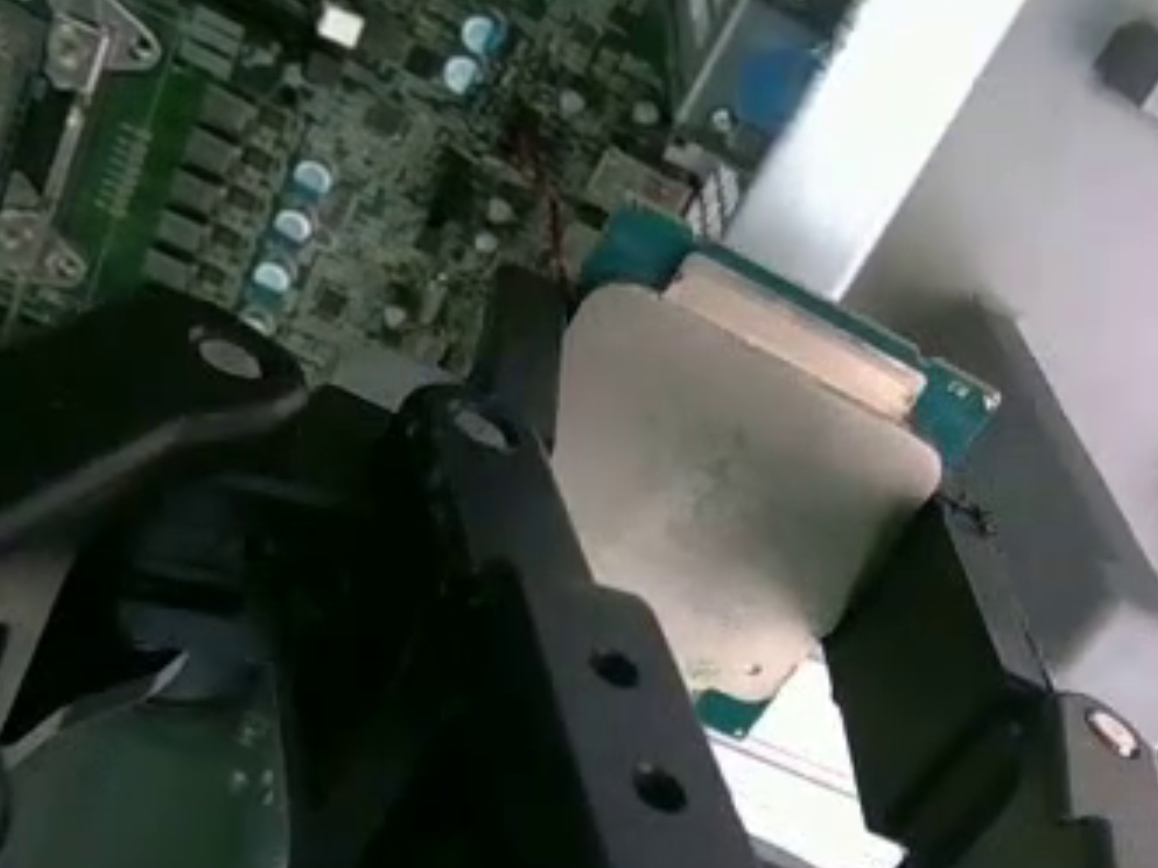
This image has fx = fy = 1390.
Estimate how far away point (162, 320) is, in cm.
10.5
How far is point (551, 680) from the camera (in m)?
0.08
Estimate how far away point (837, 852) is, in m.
0.44
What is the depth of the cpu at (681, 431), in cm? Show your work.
True size ≈ 4.1 cm
Opposite edges: (563, 342), (865, 570)
Size in the image = √((865 − 563)² + (570 − 342)²) = 378 px
Depth = focal length × true size / size in the image = 1390 × 4.1 / 378 = 15.1 cm
